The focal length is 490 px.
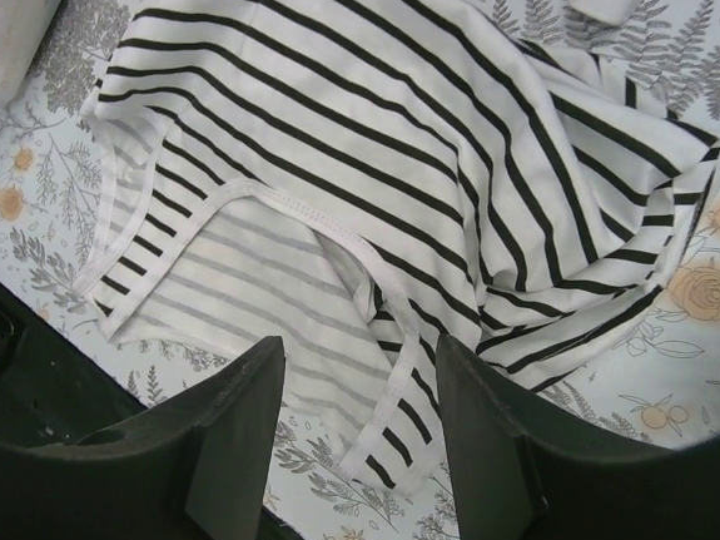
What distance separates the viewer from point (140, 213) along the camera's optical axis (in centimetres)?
35.4

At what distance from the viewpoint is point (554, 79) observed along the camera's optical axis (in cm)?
24.4

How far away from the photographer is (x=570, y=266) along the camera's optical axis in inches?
9.19

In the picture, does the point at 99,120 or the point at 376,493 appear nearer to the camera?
the point at 376,493

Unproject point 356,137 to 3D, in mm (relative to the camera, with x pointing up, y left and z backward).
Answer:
(72, 2, -268)

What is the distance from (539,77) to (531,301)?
106 mm

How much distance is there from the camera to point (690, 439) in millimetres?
236

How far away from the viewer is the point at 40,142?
0.41 meters

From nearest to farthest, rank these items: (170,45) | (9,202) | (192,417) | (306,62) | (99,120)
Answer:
(192,417) → (306,62) → (170,45) → (99,120) → (9,202)

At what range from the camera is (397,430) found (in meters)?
0.27

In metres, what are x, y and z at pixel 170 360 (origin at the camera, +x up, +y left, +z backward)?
(-0.064, 0.134, -0.347)

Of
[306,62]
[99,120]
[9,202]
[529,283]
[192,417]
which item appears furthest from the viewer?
[9,202]

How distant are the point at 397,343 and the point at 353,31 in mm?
174

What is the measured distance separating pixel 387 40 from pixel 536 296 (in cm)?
15.5

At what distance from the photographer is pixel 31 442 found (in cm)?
38.7

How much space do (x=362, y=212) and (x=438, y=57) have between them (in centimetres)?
9.0

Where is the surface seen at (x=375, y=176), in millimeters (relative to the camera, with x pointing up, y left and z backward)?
(50, -8, -266)

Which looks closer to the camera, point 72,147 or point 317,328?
point 317,328

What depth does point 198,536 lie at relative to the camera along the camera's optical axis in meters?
0.07

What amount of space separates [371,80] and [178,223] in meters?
0.17

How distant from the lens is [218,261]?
338 millimetres

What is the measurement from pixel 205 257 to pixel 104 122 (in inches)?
5.00

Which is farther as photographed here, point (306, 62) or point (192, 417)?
point (306, 62)
